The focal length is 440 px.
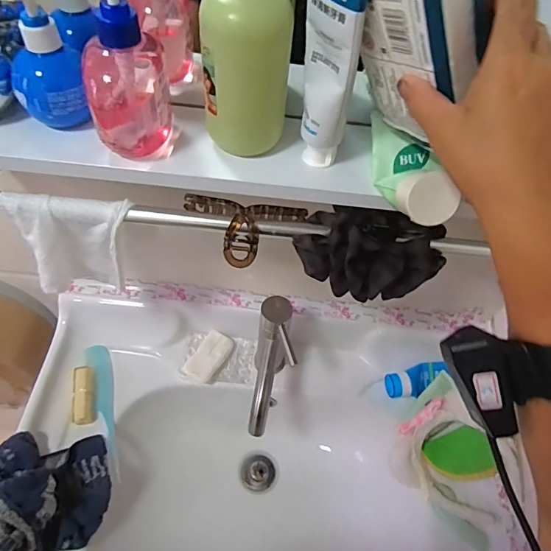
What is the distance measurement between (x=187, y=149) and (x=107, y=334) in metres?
0.436

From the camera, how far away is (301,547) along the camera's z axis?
0.750 m

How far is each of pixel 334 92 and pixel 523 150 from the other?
0.476 ft

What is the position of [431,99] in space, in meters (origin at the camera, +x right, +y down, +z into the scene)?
(0.103, -0.116, 0.290)

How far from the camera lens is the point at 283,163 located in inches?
16.33

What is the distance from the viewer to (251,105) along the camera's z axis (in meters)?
0.367

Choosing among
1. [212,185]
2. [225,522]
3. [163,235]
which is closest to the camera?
[212,185]

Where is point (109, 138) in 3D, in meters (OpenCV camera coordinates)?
(-0.138, -0.114, 0.365)

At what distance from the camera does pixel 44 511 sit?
1.754 feet

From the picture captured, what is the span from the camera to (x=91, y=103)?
34.0 centimetres

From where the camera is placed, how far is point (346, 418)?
75.7cm

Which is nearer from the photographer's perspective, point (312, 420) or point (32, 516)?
point (32, 516)

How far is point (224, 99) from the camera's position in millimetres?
358

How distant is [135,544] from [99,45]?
0.774 metres

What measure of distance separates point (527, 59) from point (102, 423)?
687mm

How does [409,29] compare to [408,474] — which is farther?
[408,474]

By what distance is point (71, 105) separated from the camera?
37.9 centimetres

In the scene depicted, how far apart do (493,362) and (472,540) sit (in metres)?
0.482

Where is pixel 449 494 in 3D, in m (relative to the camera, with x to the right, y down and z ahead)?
(0.253, 0.318, 0.635)

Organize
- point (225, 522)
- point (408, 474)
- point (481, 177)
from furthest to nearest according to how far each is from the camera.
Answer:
point (225, 522), point (408, 474), point (481, 177)

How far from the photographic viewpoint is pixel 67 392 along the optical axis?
683 mm

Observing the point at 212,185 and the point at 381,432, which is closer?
the point at 212,185

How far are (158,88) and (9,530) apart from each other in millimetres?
511
